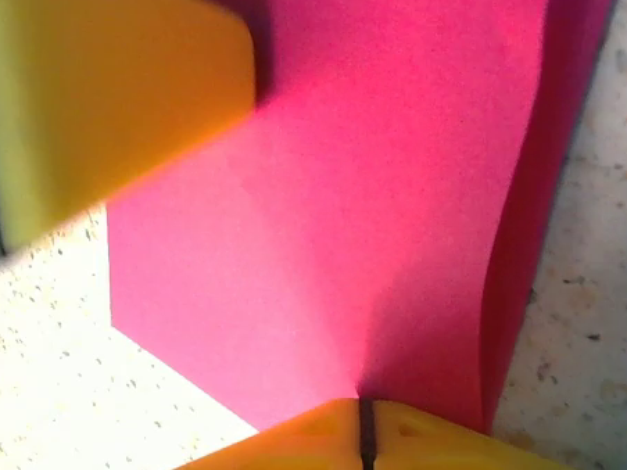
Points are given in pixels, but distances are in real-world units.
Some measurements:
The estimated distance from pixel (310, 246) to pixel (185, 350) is 0.052 m.
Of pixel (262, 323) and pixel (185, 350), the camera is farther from pixel (185, 350).
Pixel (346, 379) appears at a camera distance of 0.093 m.
